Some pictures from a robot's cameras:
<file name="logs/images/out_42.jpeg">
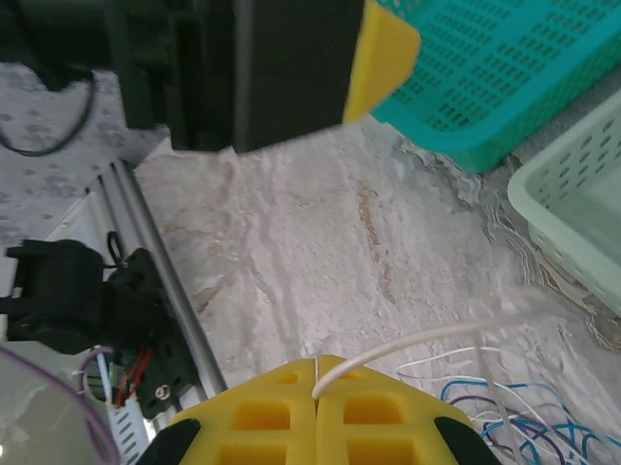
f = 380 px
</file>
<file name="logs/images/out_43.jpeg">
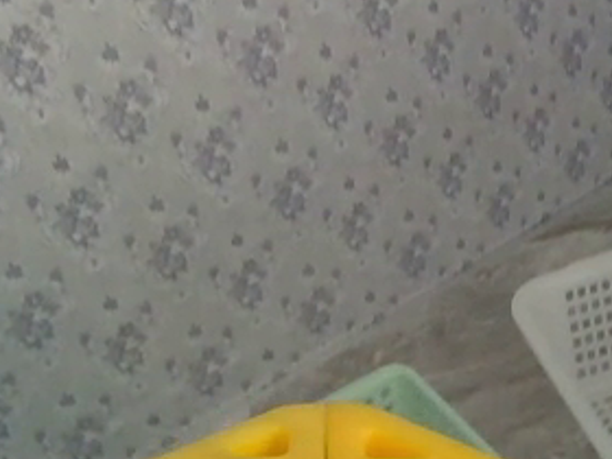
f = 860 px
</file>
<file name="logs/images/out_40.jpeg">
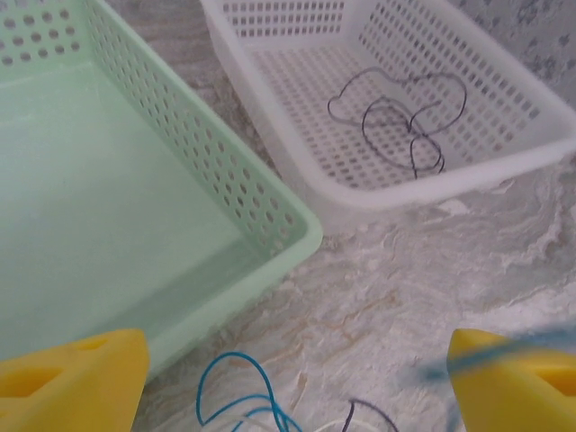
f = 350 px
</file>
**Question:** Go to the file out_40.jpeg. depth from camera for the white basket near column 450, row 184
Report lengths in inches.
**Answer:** About 8.6 in from the camera.

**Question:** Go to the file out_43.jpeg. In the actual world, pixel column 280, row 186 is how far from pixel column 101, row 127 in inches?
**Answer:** Best guess: 6.8 in.

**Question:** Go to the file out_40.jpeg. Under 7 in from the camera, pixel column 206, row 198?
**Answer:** no

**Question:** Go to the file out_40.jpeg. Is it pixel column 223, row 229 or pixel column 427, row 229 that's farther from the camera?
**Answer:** Pixel column 427, row 229 is farther.

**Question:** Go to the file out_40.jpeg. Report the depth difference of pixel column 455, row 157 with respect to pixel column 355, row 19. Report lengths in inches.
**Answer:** Estimated -3.5 in.

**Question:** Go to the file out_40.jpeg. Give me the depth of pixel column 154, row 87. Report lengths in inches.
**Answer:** 11.2 in.

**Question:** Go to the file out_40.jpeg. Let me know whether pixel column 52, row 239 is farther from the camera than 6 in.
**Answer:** yes

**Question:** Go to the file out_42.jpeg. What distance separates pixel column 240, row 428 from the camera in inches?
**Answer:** About 2.7 in from the camera.

